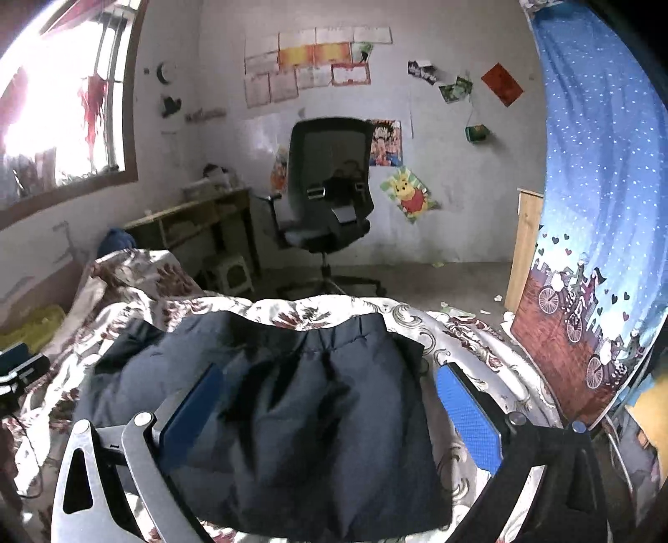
Operator: The spot at pixel x=316, y=461 further away than the spot at pixel x=173, y=242? Yes or no?
Robot: No
Operator: What is the distance between the camera and the wooden desk at x=196, y=225? Measure in cm. Answer in a sentence.
Robot: The wooden desk at x=196, y=225 lies at roughly 117.6 cm from the camera.
Operator: Would you say the black office chair at x=329, y=196 is behind the spot at pixel x=427, y=95, depth-wise, from the camera's view? Yes or no?
Robot: No
